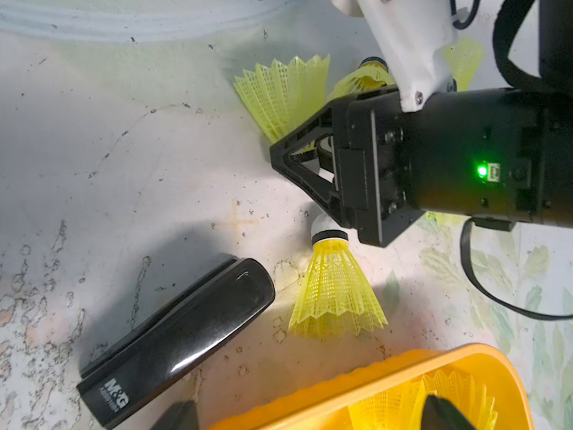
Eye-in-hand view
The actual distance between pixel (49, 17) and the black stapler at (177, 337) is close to 18.9 centimeters.
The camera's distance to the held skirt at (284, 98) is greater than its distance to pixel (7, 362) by 5.7 centimeters.
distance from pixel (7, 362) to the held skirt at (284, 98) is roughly 20.3 centimeters
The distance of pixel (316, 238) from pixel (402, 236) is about 9.6 centimeters.
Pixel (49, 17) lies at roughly 21.3 centimeters from the camera.
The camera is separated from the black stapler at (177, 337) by 17.7 centimeters.
